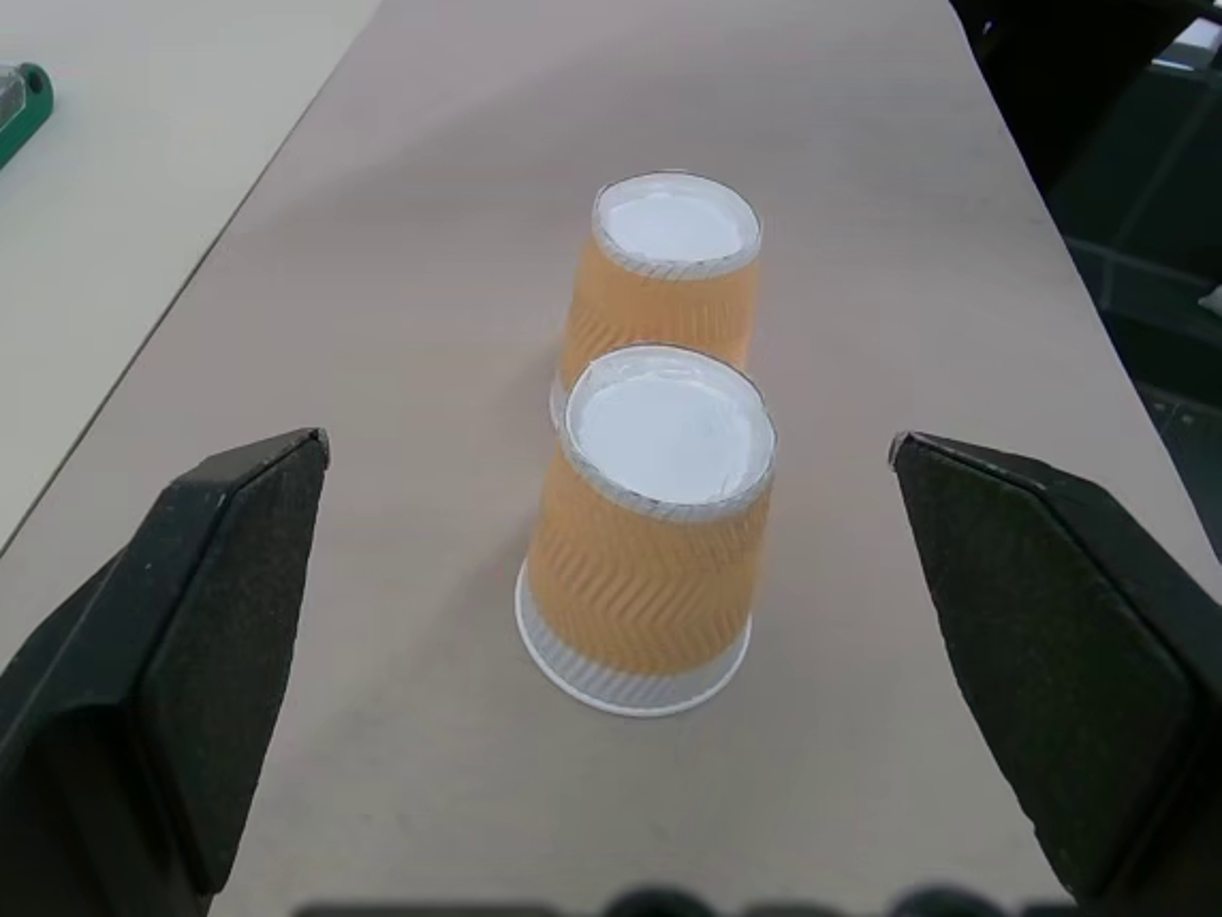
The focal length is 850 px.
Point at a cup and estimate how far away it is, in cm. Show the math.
Pixel: (635, 586)
Opposite edges: (541, 503), (759, 558)
Apparent size = √((759 − 541)² + (558 − 503)²) = 225 px
Actual size ≈ 5.4 cm
Depth = focal length × actual size / apparent size = 850 × 5.4 / 225 = 20.4 cm
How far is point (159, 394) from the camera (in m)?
0.310
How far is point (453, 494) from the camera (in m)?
0.282
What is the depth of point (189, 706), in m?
0.065
